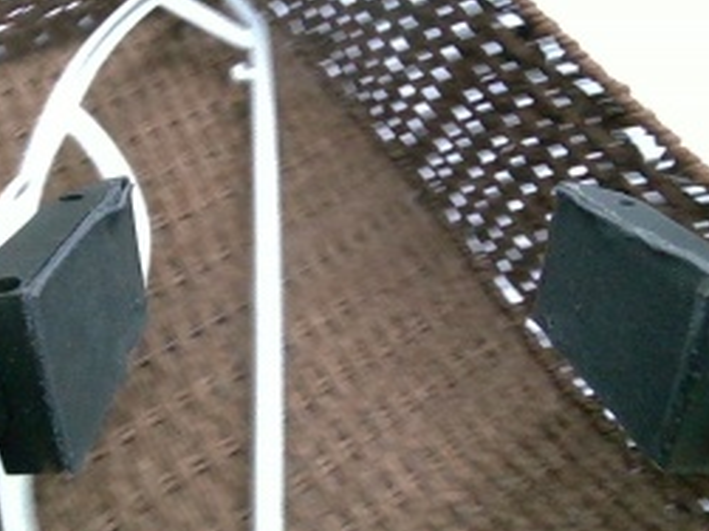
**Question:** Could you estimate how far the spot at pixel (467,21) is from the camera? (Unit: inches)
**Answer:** 9.7 inches.

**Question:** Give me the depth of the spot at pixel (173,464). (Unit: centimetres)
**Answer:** 22.0 centimetres.

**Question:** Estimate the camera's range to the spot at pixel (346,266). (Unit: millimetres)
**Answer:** 285 millimetres.

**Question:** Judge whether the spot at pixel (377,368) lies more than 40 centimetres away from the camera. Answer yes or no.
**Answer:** No.

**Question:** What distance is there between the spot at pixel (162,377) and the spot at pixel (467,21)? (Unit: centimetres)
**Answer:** 18.4 centimetres.

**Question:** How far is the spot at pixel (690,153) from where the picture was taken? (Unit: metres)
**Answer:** 0.203 metres.

